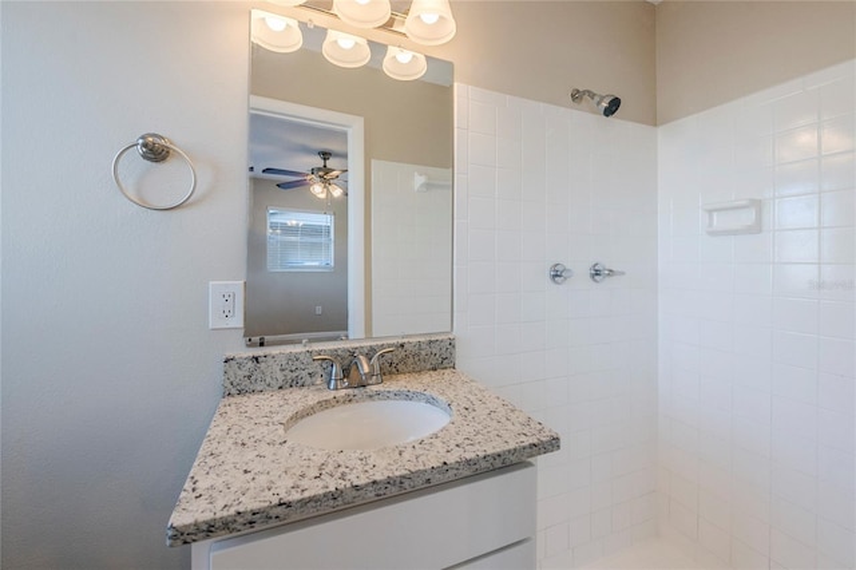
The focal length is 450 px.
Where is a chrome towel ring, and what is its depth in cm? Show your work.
Pixel: (154, 154)
Endpoints: (131, 143), (189, 198)
Span in the image = √((189 − 131)² + (198 − 143)²) = 80 px
Real span ≈ 17.0 cm
Distance from the camera = focal length × real span ÷ span in the image = 450 × 17.0 ÷ 80 = 95.6 cm
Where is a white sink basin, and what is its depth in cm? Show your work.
Pixel: (368, 424)
Endpoints: (286, 434), (450, 416)
Span in the image = √((450 − 286)² + (434 − 416)²) = 165 px
Real span ≈ 37.1 cm
Distance from the camera = focal length × real span ÷ span in the image = 450 × 37.1 ÷ 165 = 101.2 cm
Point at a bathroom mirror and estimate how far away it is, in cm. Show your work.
Pixel: (371, 202)
Endpoints: (323, 28), (355, 336)
Span in the image = √((355 − 323)² + (336 − 28)²) = 310 px
Real span ≈ 79.6 cm
Distance from the camera = focal length × real span ÷ span in the image = 450 × 79.6 ÷ 310 = 115.5 cm
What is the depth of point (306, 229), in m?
1.113
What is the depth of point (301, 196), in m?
1.103
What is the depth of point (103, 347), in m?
0.960
